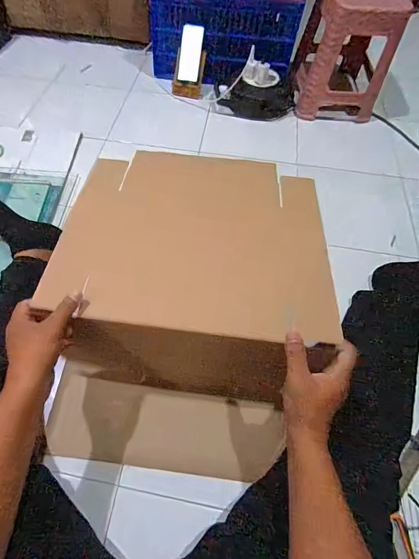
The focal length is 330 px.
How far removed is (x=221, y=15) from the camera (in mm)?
1015

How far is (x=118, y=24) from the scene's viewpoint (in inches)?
48.43

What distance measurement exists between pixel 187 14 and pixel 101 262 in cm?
89.4

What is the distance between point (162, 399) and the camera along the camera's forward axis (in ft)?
1.99

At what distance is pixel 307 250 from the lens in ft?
1.91

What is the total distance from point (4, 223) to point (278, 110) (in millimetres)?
901

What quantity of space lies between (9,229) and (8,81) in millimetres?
642

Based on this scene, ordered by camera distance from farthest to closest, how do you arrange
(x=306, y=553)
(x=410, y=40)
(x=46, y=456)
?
1. (x=410, y=40)
2. (x=46, y=456)
3. (x=306, y=553)

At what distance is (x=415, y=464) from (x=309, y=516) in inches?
12.61

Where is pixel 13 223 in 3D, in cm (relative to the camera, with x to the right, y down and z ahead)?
(-46.0, -12.9, 72.6)

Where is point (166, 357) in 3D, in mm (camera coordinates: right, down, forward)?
(-85, 153, 628)

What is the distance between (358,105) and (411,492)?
1.01 m

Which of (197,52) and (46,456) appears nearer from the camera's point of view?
(46,456)

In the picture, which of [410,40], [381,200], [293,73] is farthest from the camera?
[410,40]

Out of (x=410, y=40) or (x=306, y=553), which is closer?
(x=306, y=553)

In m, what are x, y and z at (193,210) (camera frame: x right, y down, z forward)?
(-0.035, -0.133, 0.636)

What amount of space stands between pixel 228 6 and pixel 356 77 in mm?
510

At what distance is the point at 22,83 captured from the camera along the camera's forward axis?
1028 millimetres

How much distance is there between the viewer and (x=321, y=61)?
0.98 meters

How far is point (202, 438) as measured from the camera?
1.942ft

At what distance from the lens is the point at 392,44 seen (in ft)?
3.11

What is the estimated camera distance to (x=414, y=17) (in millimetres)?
1597
